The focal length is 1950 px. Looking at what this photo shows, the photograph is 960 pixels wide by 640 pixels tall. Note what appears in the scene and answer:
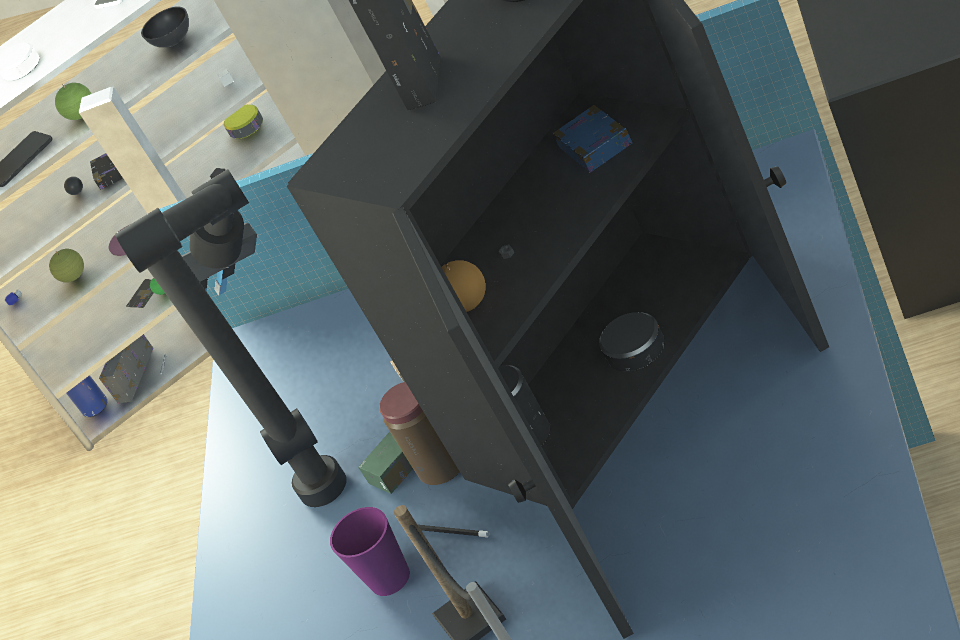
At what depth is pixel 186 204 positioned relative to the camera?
8.099ft

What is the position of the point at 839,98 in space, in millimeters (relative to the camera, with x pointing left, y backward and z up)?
(-609, -3306, 375)

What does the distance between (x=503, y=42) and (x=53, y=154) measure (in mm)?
1896

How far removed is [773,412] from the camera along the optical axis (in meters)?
2.514

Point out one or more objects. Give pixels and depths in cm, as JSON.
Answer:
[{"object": "jar", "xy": [416, 436], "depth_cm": 258.7}, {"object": "pencil", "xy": [454, 530], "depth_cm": 257.6}]

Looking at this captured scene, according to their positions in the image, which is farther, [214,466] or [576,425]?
[214,466]

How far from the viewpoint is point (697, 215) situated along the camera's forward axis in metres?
2.730

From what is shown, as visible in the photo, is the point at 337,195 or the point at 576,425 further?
the point at 576,425

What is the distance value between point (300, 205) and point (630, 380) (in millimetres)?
570

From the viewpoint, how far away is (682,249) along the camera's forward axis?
2785 millimetres

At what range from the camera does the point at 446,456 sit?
2.626 metres

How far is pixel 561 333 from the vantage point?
274.6 cm

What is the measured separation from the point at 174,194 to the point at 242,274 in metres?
1.012

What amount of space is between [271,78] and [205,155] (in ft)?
2.281

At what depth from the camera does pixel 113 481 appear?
13.871 ft

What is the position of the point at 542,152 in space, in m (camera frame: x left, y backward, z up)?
(-0.084, -2.614, 0.224)

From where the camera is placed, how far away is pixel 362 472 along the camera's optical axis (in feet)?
8.839

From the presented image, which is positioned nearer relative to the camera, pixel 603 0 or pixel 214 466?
pixel 603 0
